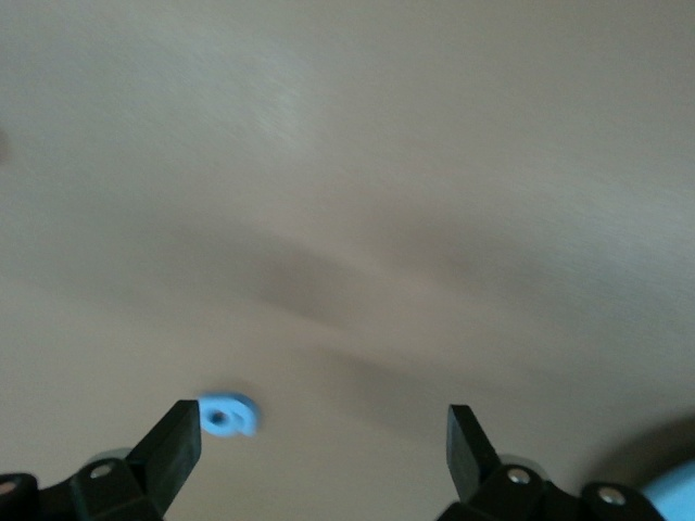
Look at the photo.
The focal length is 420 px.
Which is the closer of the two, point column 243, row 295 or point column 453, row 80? point column 453, row 80
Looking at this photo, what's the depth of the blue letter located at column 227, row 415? around 24.8 cm
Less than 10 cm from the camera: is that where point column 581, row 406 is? no
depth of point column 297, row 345 around 23.9 cm
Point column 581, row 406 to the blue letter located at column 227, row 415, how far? around 20.2 cm
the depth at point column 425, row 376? around 23.6 cm
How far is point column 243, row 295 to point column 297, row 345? around 4.1 cm
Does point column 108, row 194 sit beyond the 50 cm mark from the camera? no
